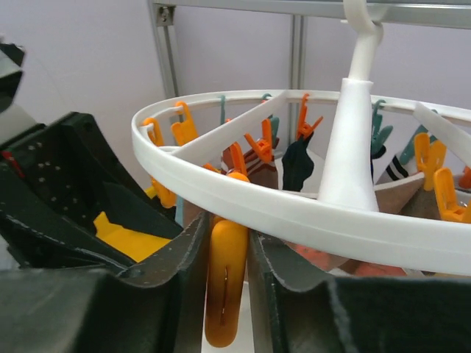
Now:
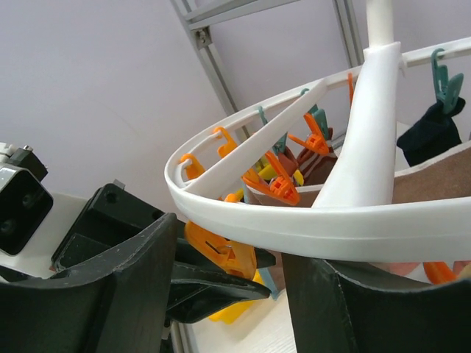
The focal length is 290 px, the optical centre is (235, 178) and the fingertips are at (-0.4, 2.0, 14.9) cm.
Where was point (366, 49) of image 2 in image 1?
[345, 78]
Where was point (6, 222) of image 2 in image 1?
out of view
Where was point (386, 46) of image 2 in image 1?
[363, 82]
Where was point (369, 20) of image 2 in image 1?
[354, 56]
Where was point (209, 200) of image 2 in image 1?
[212, 173]
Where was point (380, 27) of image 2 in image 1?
[361, 64]
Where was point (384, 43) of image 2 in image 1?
[361, 79]
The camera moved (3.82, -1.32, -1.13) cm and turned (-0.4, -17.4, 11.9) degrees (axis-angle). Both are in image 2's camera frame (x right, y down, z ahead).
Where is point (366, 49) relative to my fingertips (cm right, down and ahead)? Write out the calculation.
Same point in image 1: (345, 78)
Lens distortion: small
Corrected for the turn = (345, 78) rotated by (0.4, 17.4, -11.9) degrees = (433, 24)
Disparity in x = 433 - 366 = 67 px
Pixels from centre = 433 - 235 = 198 px
Depth = (focal length * move right - pixels from centre * move ahead) / disparity = (290 * 3.82 - 198 * (-1.13)) / 67 = (1107.8 - (-223.74)) / 67 = 1331.54 / 67 = 19.9 cm
Right of the camera: about 9.1 cm
Down from the camera: about -9.0 cm
Offset = (right, down, depth) - fingertips = (9.1, -9.0, 19.9) - (-0.4, 2.0, 14.9) = (9.5, -11.0, 5.0) cm
Between the fingers? no
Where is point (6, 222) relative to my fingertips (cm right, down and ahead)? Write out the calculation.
Same point in image 1: out of view, so can't triangulate
Depth: about 16.0 cm
Right of the camera: about -12.8 cm
Down from the camera: about 2.4 cm
Offset = (right, down, depth) - fingertips = (-12.8, 2.4, 16.0) - (-0.4, 2.0, 14.9) = (-12.4, 0.4, 1.1) cm
Between the fingers? no
